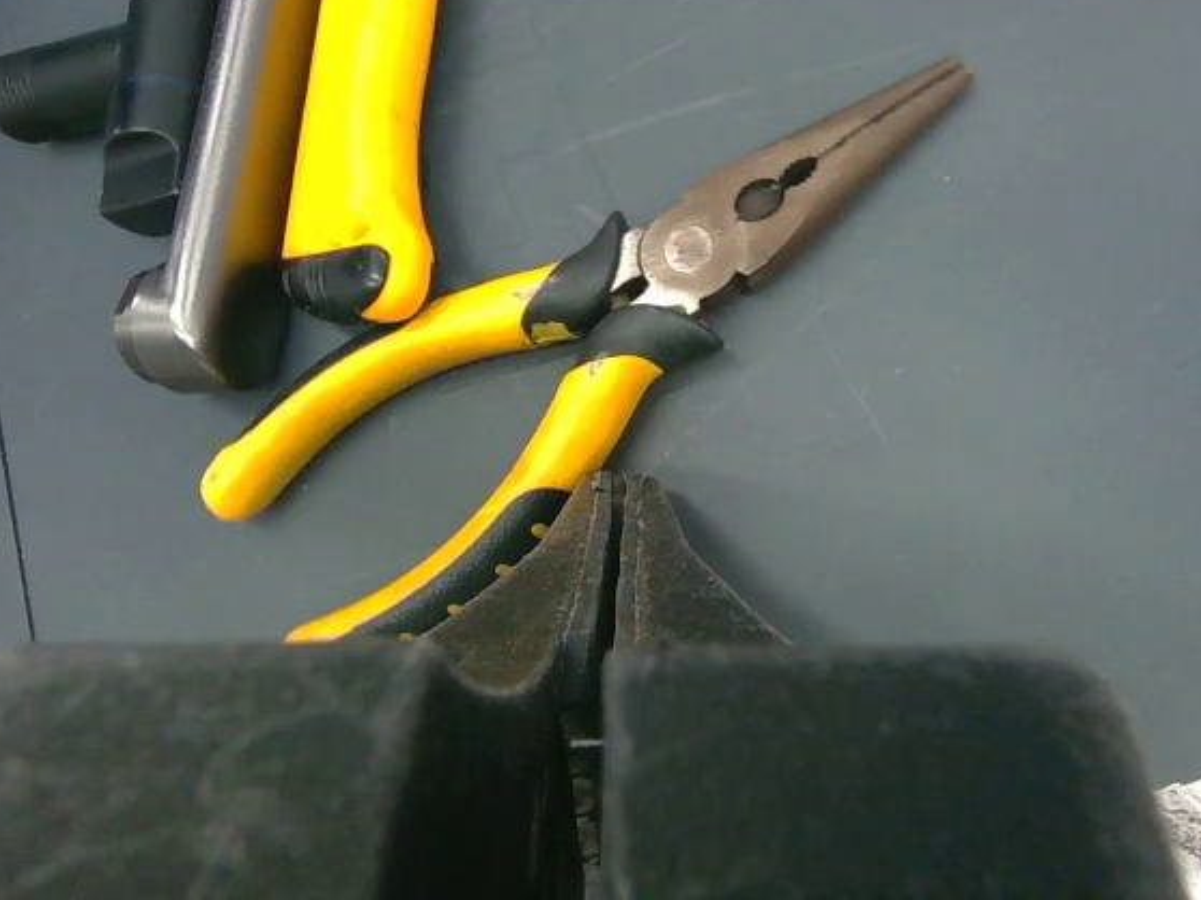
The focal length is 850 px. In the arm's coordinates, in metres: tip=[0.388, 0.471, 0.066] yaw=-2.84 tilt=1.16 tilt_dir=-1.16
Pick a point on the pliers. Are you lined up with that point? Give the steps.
Pliers: pixel (633, 291)
Going straight down, the gripper lands at: (633, 502)
Error right in the image: about 0.002 m
Error up in the image: about 0.037 m
Image right, in the arm's axes = (cos(yaw), sin(yaw)) = (cos(-2.84), sin(-2.84)) = (-0.955, -0.297)
Image up, in the arm's axes = (-sin(yaw), cos(yaw)) = (0.297, -0.955)
Move = error right * image right + error up * image up = 0.002 * (-0.955, -0.297) + 0.037 * (0.297, -0.955) = (0.009, -0.036) m
Target = tip + move = (0.388, 0.471) + (0.009, -0.036) = (0.397, 0.435) m
Length of the move = sqrt(0.009^2 + (-0.036)^2) = 0.037 m
Lined up (within 0.02 m)? 0.037 >= 0.02, so no
